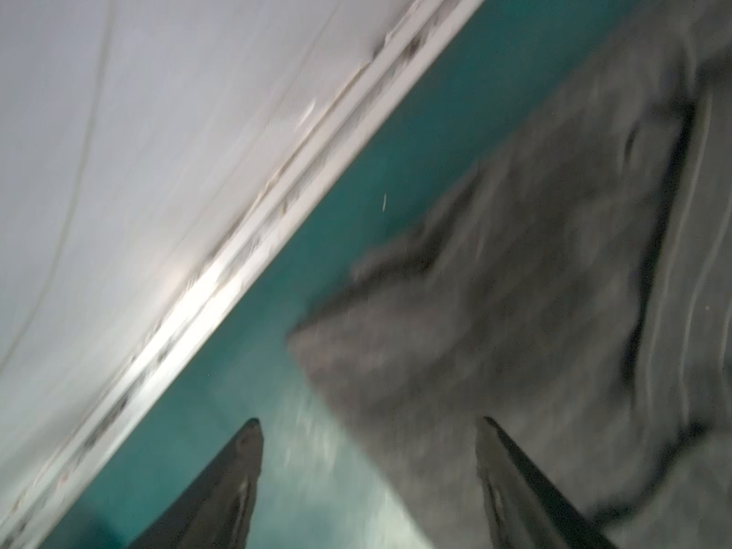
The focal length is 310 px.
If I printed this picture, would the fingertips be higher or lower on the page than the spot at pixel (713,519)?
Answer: higher
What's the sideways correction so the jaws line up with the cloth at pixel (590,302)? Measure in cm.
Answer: right: 9.4
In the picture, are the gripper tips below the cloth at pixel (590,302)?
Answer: yes
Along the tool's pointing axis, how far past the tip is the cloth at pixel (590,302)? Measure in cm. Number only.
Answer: 4.5
